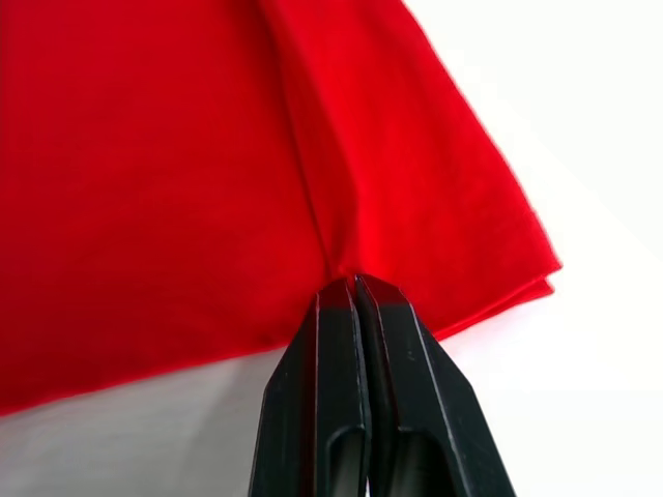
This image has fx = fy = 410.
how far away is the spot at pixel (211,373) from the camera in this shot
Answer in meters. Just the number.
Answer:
0.095
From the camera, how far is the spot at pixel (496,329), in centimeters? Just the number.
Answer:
10.0
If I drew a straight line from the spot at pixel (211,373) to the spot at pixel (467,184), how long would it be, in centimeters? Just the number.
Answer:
8.2
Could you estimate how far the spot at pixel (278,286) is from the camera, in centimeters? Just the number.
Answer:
10.3
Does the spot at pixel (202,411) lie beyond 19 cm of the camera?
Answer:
No.
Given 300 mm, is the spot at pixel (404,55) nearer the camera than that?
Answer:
Yes.
